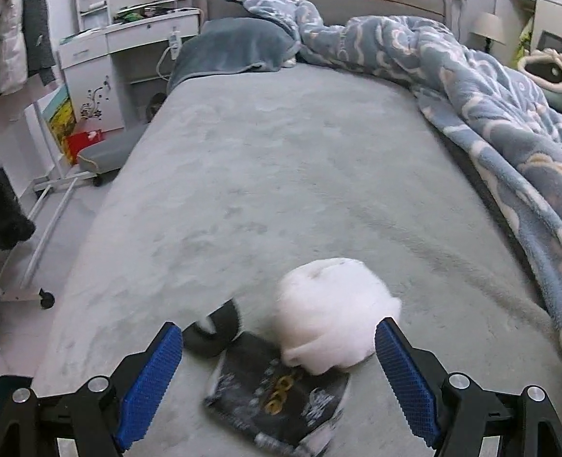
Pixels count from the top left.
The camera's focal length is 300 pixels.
When the spot at pixel x=165, y=424 and the white vanity at x=123, y=36 are compared by camera distance, the farther is the white vanity at x=123, y=36.
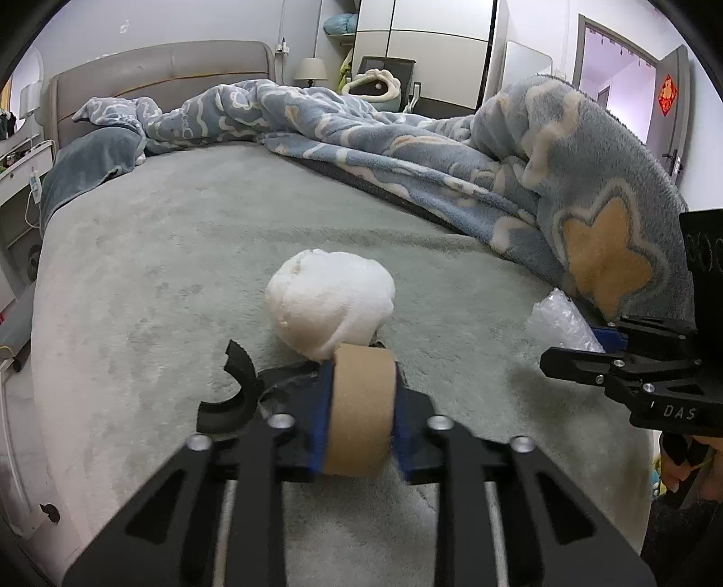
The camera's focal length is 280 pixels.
When the spot at pixel x=163, y=198 and the spot at pixel x=365, y=231 are compared by camera distance, the farther is the spot at pixel x=163, y=198.
